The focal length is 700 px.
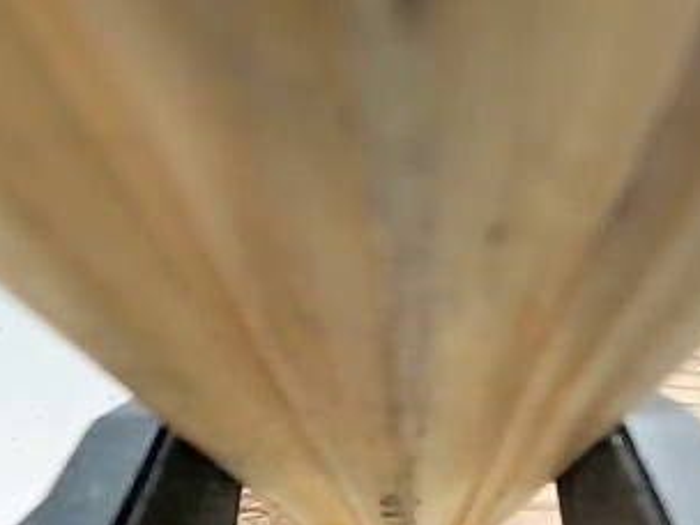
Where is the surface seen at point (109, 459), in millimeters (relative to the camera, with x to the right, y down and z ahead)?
(-24, 20, 71)

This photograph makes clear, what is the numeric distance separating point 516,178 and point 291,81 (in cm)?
1.5

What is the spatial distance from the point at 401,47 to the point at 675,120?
1.7 cm

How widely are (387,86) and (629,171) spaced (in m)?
0.016

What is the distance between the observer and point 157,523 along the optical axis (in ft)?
0.219

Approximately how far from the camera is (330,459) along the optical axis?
0.222 feet

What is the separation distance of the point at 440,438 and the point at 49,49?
0.043m

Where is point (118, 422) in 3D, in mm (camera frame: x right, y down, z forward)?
(-24, 17, 76)

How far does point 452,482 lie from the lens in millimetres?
71

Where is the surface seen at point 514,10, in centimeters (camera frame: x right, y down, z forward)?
(0.9, -1.3, 3.7)

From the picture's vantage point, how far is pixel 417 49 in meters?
0.039

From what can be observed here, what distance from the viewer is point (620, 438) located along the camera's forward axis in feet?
0.221

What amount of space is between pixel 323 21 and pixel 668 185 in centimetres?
2.4

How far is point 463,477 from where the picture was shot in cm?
7.0

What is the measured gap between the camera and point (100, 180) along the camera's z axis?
0.047m

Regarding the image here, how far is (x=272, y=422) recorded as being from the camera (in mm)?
64

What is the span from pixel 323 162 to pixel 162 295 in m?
0.018

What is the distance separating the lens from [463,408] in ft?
0.198
